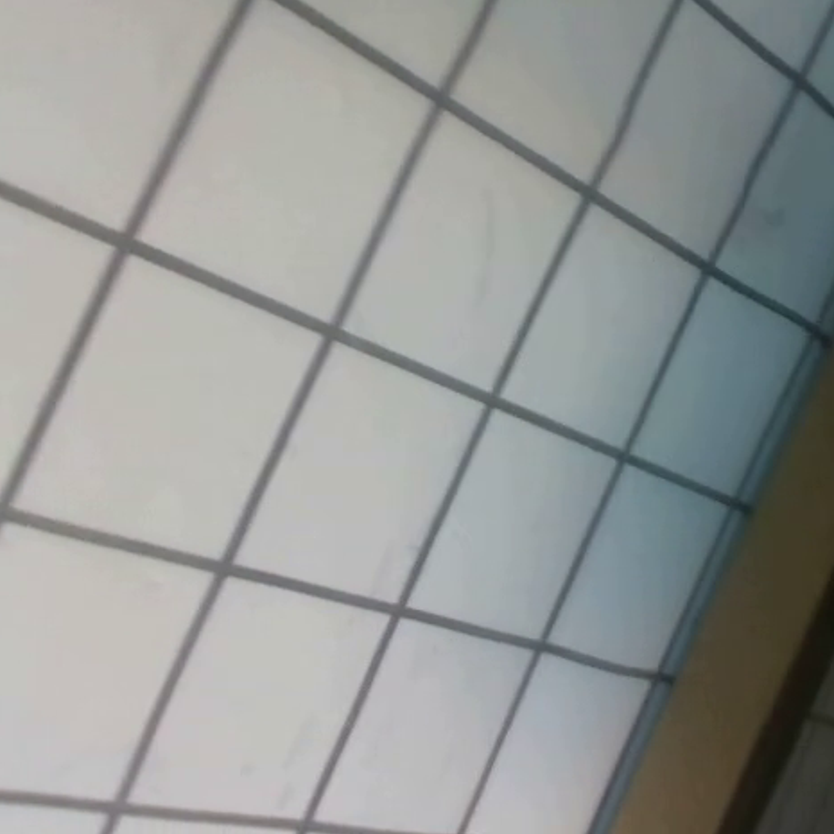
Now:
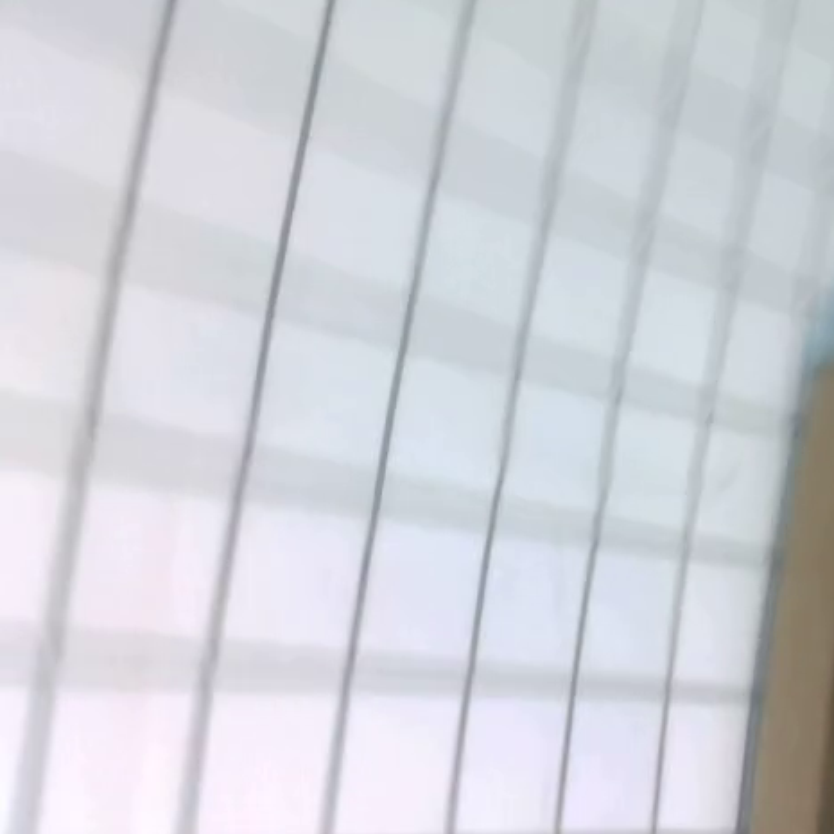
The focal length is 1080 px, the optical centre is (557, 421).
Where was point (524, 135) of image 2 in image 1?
out of view
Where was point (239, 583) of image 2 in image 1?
out of view
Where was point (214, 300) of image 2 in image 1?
out of view
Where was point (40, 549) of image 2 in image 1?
out of view
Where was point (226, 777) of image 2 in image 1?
out of view
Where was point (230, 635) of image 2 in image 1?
out of view
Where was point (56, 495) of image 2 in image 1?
out of view
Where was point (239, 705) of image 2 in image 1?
out of view
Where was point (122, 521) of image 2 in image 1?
out of view
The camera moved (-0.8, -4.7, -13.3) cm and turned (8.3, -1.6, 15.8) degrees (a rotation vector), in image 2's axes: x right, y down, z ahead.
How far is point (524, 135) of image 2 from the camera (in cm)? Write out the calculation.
Match in image 1: out of view, so can't triangulate
Estimated depth ≈ 37.0 cm
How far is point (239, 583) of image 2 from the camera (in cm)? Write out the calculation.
Match in image 1: out of view, so can't triangulate
Estimated depth ≈ 31.2 cm
